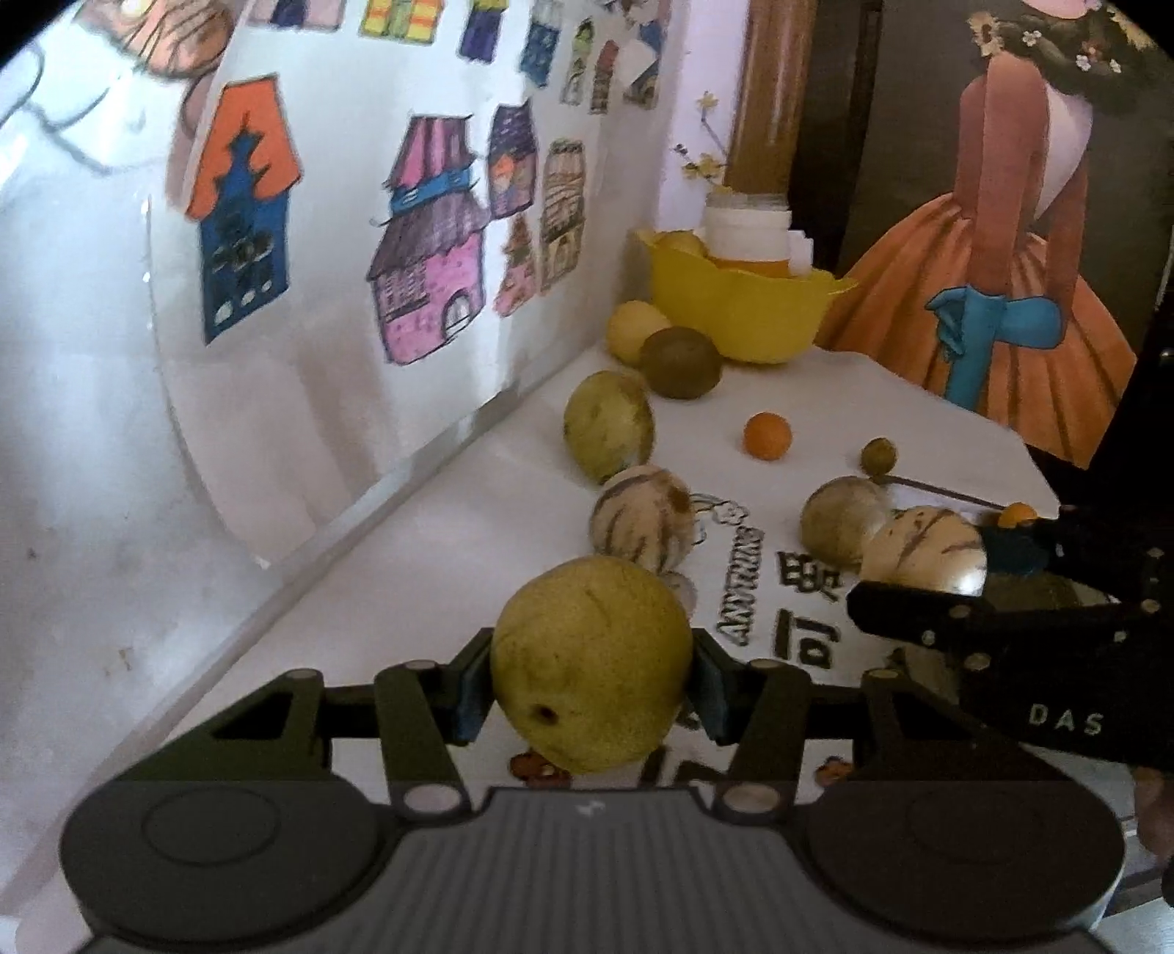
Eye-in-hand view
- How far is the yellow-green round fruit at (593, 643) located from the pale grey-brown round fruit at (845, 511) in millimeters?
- About 190 mm.
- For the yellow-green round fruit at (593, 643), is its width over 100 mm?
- nope
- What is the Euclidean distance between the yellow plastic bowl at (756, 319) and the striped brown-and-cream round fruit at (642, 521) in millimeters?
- I get 294 mm.
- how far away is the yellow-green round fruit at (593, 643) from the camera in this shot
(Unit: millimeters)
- 112 mm or so.
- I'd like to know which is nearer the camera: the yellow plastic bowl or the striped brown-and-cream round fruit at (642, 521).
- Going with the striped brown-and-cream round fruit.
